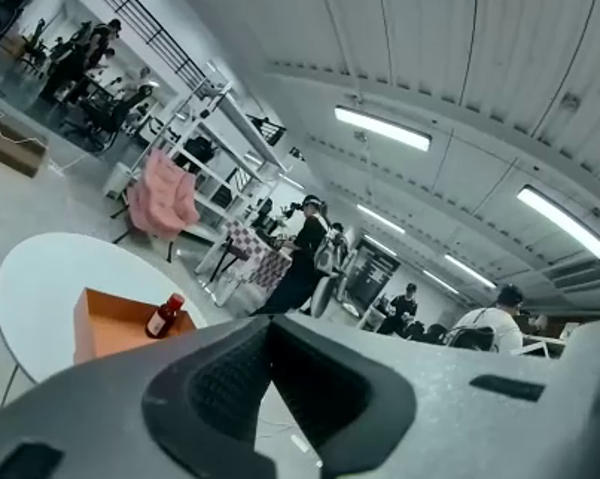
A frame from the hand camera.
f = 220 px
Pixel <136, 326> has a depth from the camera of 0.391 m.
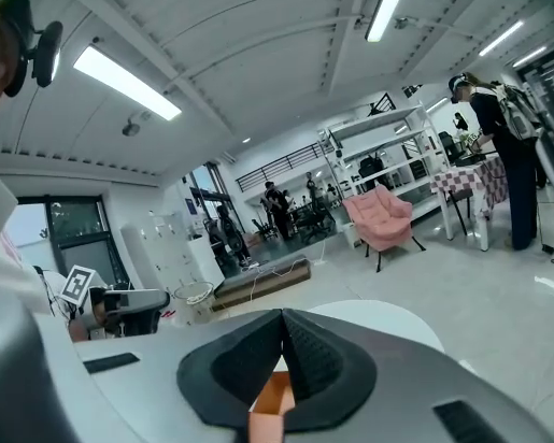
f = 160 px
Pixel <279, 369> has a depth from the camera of 0.343 m.
